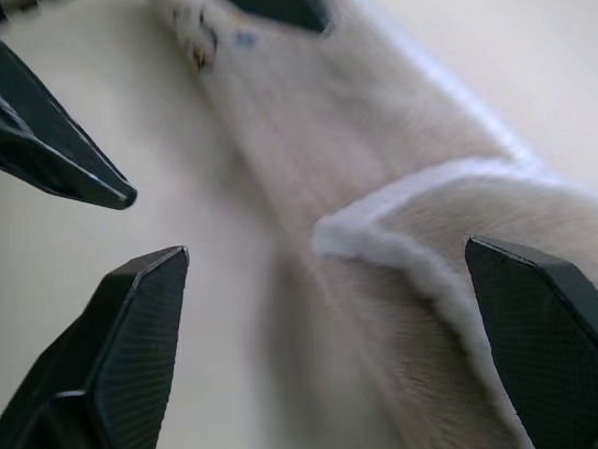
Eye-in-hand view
which one is more distant the point at x=379, y=105 or the point at x=491, y=333
[A] the point at x=491, y=333
[B] the point at x=379, y=105
B
The point at x=318, y=115 and the point at x=461, y=221: which is further from the camera?
[A] the point at x=318, y=115
[B] the point at x=461, y=221
A
Straight-line distance, the point at x=379, y=105 to the point at x=241, y=318?
[A] 11 cm
[B] 2 cm
[C] 3 cm
[D] 6 cm
A
Depth reading at the point at x=59, y=185?
[A] 8 cm
[B] 4 cm
A
Can you tell how far the point at x=241, y=318 is from the camera?
[A] 14 cm
[B] 21 cm
[C] 10 cm
A
Give me the range from the camera to the point at x=397, y=220.
[A] 14 cm
[B] 6 cm
A
How far is it from the point at x=318, y=115 over to the point at x=461, y=221?
[A] 8 cm
[B] 13 cm
[C] 21 cm
[D] 35 cm
A
